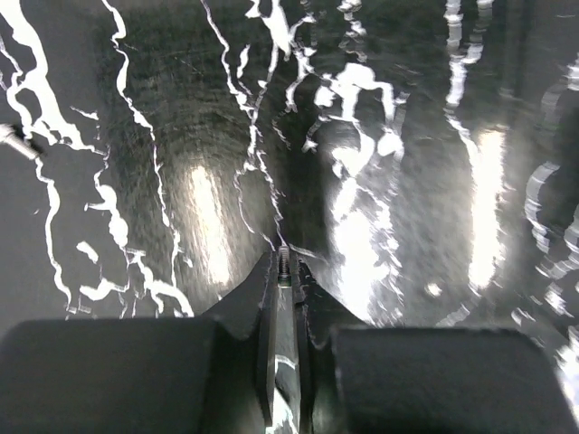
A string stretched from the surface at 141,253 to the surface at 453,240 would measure 14.5 centimetres.
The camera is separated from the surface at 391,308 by 17.2 centimetres.
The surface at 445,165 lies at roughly 15.2 centimetres from the camera.
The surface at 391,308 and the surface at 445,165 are 7.2 centimetres apart.
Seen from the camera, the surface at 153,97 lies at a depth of 14.5 centimetres.
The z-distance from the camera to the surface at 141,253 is 16.6 centimetres.
